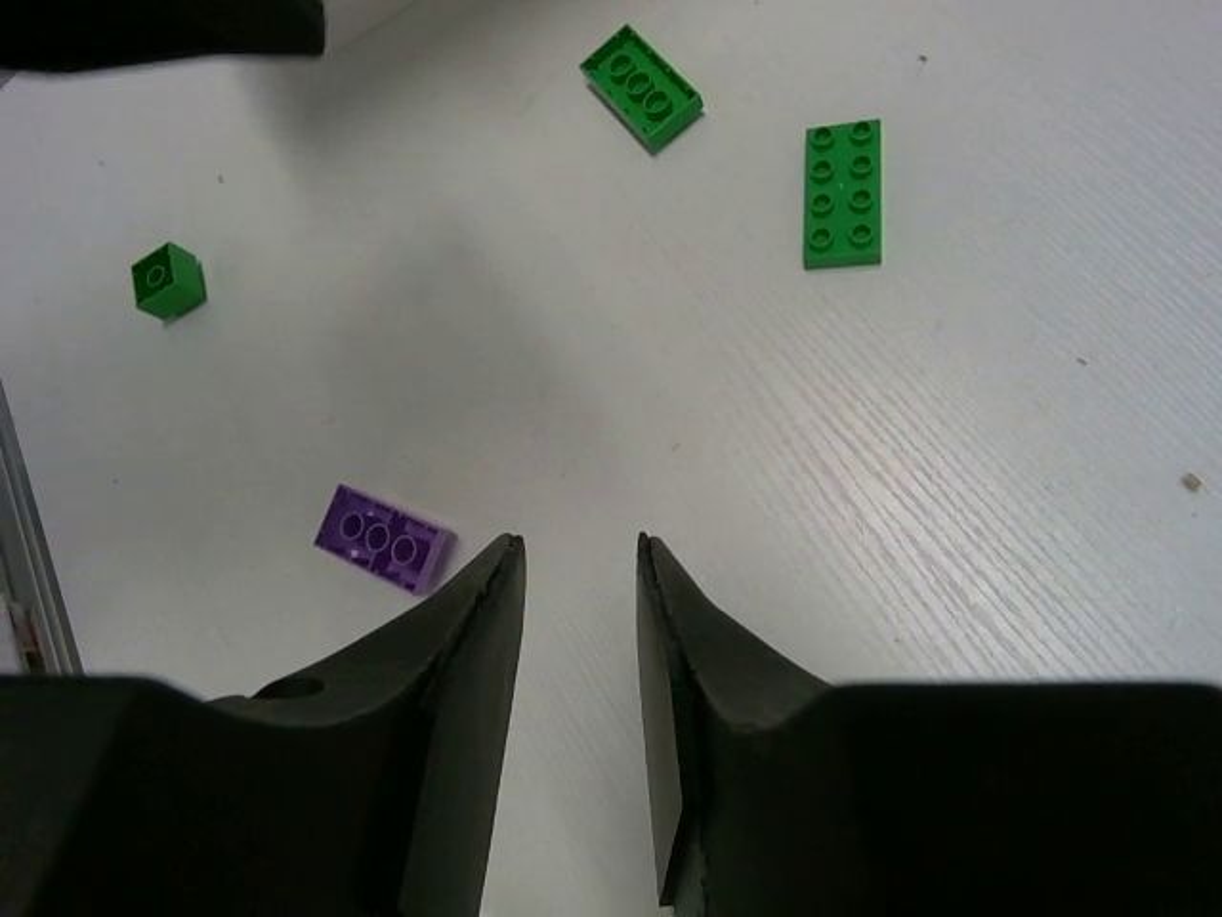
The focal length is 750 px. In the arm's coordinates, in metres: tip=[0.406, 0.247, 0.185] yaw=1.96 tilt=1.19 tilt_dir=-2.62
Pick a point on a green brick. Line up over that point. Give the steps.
Green brick: pixel (625, 71)
Where the gripper would land: (729, 621)
Error right in the image: about -0.037 m
Error up in the image: about 0.264 m
Image right, in the arm's axes = (cos(yaw), sin(yaw)) = (cos(1.96), sin(1.96)) = (-0.379, 0.925)
Image up, in the arm's axes = (-sin(yaw), cos(yaw)) = (-0.925, -0.379)
Move = error right * image right + error up * image up = -0.037 * (-0.379, 0.925) + 0.264 * (-0.925, -0.379) = (-0.230, -0.134) m
New position = tip + move = (0.406, 0.247) + (-0.230, -0.134) = (0.176, 0.113) m
Distance to move = sqrt((-0.230)^2 + (-0.134)^2) = 0.266 m
Already lined up (within 0.02 m)? 0.266 >= 0.02, so no
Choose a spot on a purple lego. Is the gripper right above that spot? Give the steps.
Purple lego: pixel (375, 535)
Where the gripper would land: (729, 621)
Error right in the image: about -0.158 m
Error up in the image: about 0.040 m
Image right, in the arm's axes = (cos(yaw), sin(yaw)) = (cos(1.96), sin(1.96)) = (-0.379, 0.925)
Image up, in the arm's axes = (-sin(yaw), cos(yaw)) = (-0.925, -0.379)
Move = error right * image right + error up * image up = -0.158 * (-0.379, 0.925) + 0.040 * (-0.925, -0.379) = (0.023, -0.161) m
New position = tip + move = (0.406, 0.247) + (0.023, -0.161) = (0.429, 0.086) m
Distance to move = sqrt(0.023^2 + (-0.161)^2) = 0.163 m
Lined up (within 0.02 m)? 0.163 >= 0.02, so no
